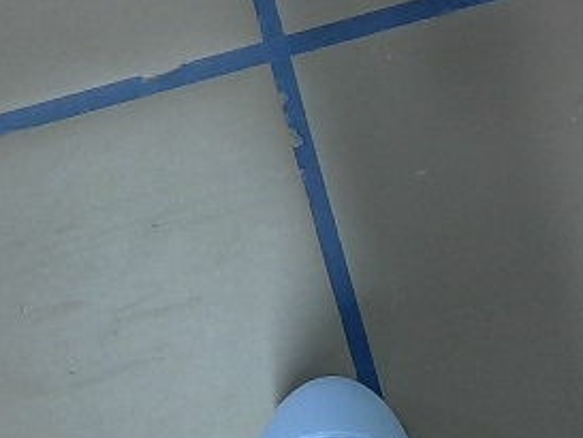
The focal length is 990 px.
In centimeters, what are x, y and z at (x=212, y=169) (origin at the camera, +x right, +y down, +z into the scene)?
(-3.7, -2.3, 47.1)

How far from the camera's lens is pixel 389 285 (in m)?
0.479

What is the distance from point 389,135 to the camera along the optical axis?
1.531 feet

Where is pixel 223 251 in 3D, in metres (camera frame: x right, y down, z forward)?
(-0.033, 0.015, 0.478)

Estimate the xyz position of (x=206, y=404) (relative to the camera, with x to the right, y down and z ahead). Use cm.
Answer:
(-4.2, 9.1, 49.1)

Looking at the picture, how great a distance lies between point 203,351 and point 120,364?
41 mm

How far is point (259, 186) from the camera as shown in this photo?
0.472 metres

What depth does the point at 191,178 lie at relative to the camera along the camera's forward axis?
47.2cm

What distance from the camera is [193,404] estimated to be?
0.491m

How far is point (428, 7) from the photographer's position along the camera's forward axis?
0.456 metres

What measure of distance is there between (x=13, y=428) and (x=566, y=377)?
0.273 meters

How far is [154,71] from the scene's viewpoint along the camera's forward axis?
0.464 meters

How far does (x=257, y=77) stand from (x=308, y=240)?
81 millimetres

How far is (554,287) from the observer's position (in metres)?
0.476

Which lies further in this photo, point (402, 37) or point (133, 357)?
point (133, 357)

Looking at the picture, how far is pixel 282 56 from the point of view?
46.2 cm

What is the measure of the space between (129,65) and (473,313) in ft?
0.663

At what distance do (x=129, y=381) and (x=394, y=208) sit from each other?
0.154 metres

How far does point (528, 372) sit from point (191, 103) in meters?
0.210
